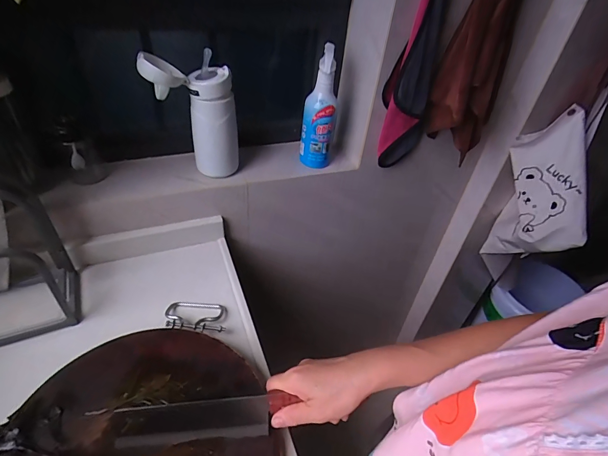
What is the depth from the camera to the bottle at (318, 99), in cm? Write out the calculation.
Edge pixels: (328, 42), (313, 168)
Actual size across the view: about 25.6 cm
Size in pixels = sqrt((328 - 313)^2 + (168 - 42)^2) = 127 px
Focal length: about 350 px
Depth = focal length * actual size / size in pixels = 350 * 25.6 / 127 = 70.6 cm
